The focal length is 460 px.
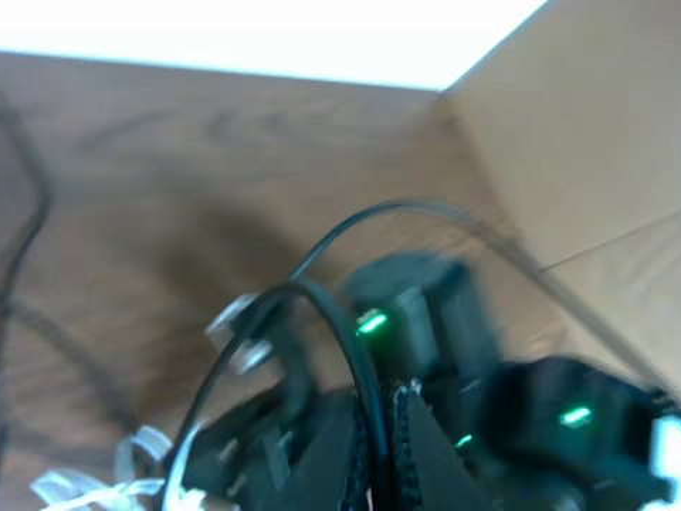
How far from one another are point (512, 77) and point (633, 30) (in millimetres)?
205

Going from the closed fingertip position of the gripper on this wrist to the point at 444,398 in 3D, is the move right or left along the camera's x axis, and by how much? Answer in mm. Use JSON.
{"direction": "right", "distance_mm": 44}

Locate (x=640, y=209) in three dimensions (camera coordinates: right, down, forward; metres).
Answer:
(0.489, -0.075, 0.706)

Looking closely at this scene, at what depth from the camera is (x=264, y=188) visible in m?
0.552

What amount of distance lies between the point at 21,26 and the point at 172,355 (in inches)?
12.44

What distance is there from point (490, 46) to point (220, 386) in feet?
2.454

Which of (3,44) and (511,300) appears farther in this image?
(511,300)

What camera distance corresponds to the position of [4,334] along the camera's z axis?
1.157ft

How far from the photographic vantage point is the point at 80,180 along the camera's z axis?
430mm

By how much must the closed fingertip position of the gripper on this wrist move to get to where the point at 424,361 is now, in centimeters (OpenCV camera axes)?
(3.4, 1.8, 12.8)

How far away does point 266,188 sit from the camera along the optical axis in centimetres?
55.4

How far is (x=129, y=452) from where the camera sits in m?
0.366

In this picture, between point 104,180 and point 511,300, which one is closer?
point 104,180

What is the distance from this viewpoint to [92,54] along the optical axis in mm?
487

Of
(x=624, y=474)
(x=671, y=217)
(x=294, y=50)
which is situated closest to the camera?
(x=624, y=474)

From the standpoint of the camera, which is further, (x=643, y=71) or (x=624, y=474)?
(x=643, y=71)

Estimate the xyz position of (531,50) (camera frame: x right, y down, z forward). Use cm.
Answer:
(33.3, -35.8, 77.3)

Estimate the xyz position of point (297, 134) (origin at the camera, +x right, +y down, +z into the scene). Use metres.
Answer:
(-0.056, -0.162, 0.624)

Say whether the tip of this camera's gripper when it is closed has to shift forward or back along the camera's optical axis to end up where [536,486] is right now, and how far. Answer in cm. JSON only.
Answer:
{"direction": "forward", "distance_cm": 10.3}

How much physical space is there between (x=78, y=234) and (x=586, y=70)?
2.456 ft

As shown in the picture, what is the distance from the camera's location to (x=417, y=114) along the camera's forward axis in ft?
2.742

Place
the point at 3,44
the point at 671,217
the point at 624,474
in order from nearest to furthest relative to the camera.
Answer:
1. the point at 624,474
2. the point at 3,44
3. the point at 671,217

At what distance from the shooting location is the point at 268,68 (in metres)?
0.629

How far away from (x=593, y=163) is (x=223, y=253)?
62.5cm

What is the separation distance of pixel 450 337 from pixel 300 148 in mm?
451

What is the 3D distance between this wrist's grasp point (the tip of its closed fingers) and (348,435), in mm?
23

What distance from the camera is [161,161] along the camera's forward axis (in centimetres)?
48.6
